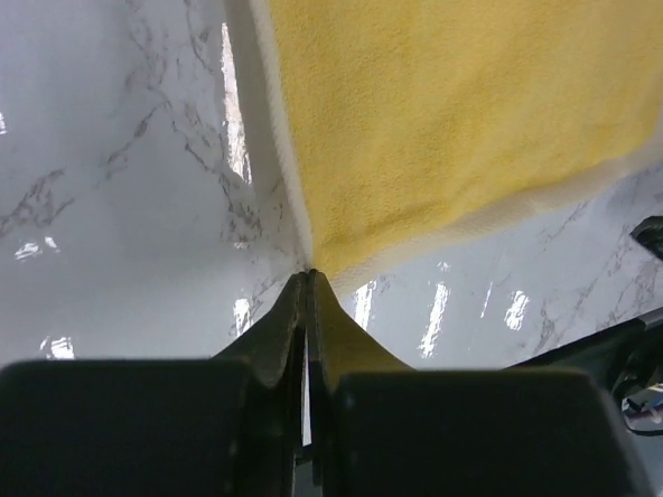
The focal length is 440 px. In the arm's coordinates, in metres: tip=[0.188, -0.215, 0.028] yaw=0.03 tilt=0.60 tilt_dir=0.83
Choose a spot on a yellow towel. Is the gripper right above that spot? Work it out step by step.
Yellow towel: pixel (440, 100)
Going straight down, the gripper lands at: (281, 254)
Error right in the image ≈ 0.064 m
Error up in the image ≈ 0.053 m
Image right, in the arm's axes = (cos(yaw), sin(yaw)) = (cos(0.03), sin(0.03)) = (1.000, 0.030)
Image up, in the arm's axes = (-sin(yaw), cos(yaw)) = (-0.030, 1.000)
Move = error right × image right + error up × image up = 0.064 × (1.000, 0.030) + 0.053 × (-0.030, 1.000) = (0.062, 0.055) m
Goal = tip + move = (0.188, -0.215) + (0.062, 0.055) = (0.250, -0.160) m
Distance to move = √(0.062² + 0.055²) = 0.083 m
Lined up (within 0.02 m)? 0.083 ≥ 0.02, so no
